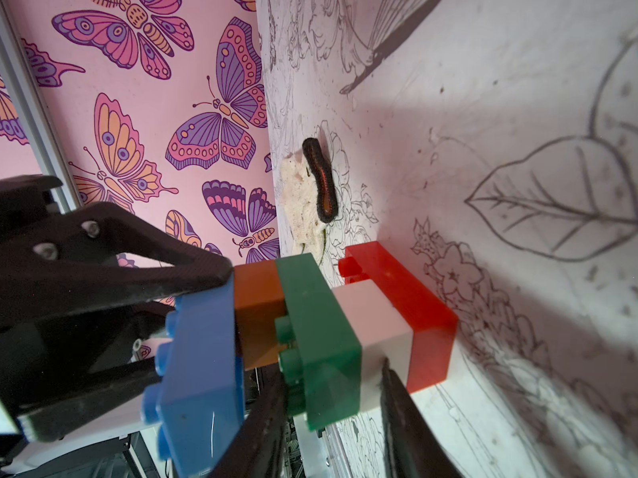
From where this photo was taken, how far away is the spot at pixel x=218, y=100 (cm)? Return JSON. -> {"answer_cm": 54.9}
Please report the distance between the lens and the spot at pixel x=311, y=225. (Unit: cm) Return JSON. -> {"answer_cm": 25.0}
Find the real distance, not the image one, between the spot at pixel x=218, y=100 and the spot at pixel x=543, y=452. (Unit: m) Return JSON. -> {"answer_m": 0.628}
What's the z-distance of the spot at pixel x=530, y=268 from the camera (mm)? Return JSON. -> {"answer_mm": 67}
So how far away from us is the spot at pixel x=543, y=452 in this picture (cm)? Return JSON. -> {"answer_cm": 7.1}
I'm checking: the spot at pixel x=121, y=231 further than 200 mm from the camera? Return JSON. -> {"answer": false}
